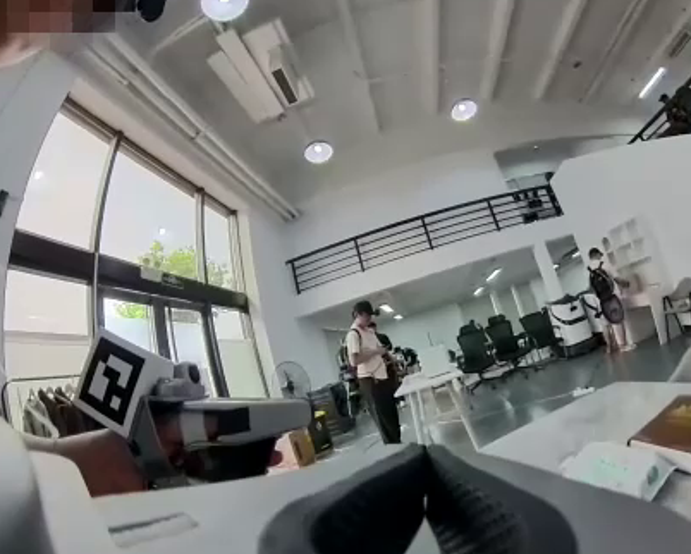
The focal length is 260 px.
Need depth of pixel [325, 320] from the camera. Approximately 625 centimetres.
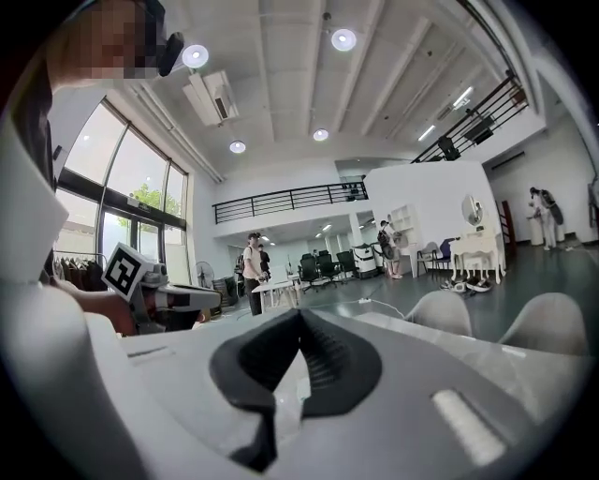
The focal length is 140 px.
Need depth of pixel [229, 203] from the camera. Approximately 502 centimetres.
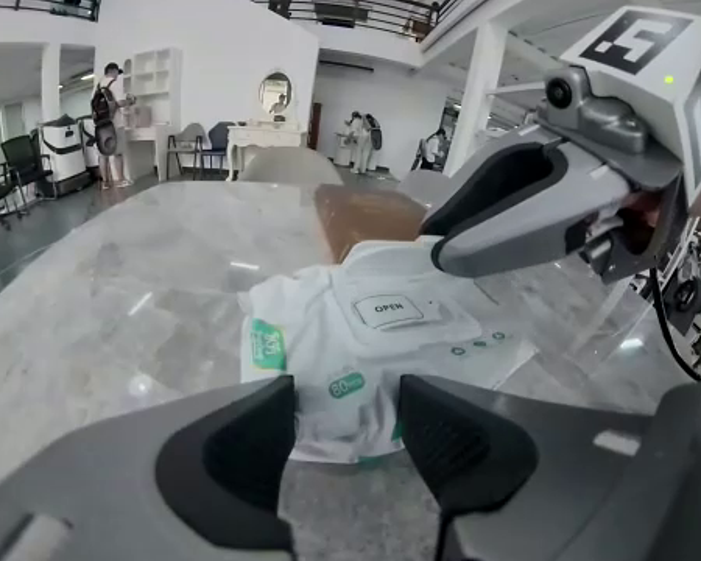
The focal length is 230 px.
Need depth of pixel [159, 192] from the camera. Approximately 36 centimetres.
